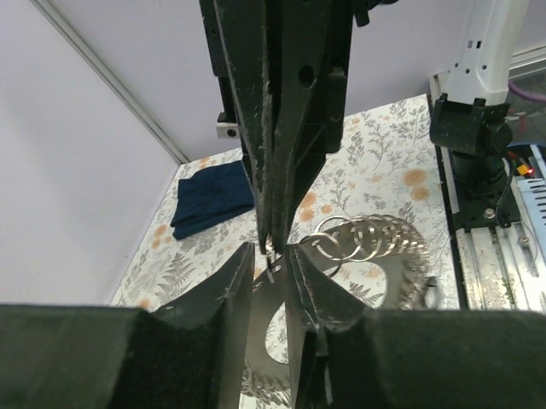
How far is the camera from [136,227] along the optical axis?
34.57 inches

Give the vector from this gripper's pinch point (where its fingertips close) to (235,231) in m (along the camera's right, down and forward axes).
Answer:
(-0.081, 0.028, 0.555)

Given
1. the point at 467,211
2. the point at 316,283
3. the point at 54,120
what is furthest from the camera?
the point at 54,120

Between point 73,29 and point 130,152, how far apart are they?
1.022 feet

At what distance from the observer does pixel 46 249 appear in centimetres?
67.4

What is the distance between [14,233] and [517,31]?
2.791ft

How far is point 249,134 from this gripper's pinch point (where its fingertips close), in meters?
0.053

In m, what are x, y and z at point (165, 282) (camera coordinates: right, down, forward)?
(-0.236, 0.157, 0.707)

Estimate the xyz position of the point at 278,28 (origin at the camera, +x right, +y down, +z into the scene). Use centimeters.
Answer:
(0.1, -7.8, 14.2)

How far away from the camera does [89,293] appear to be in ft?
2.417

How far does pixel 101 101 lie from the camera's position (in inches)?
33.10

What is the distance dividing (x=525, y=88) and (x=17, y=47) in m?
1.015

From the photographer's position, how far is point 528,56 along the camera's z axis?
63.1 cm

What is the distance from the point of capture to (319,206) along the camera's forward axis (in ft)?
2.082

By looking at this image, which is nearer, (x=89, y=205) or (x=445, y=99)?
(x=445, y=99)

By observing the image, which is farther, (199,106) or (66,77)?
(199,106)

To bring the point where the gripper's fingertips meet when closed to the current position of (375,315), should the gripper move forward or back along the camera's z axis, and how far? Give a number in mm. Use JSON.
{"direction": "back", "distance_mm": 116}

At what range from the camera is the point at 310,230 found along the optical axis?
607 mm

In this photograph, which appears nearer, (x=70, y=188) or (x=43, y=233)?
(x=43, y=233)

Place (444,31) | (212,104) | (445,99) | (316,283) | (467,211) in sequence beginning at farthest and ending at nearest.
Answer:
(212,104), (444,31), (467,211), (445,99), (316,283)

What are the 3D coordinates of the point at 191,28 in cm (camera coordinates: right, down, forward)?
(-18.9, -40.9, 74.2)

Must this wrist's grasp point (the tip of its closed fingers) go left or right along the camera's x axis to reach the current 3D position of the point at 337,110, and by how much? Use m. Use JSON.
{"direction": "right", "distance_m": 0.038}

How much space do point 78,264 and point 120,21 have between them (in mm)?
563

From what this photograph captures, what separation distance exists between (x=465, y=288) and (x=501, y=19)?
316 mm

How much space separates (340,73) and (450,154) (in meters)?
0.473

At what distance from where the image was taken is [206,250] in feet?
2.331

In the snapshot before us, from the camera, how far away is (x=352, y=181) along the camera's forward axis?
2.085 ft
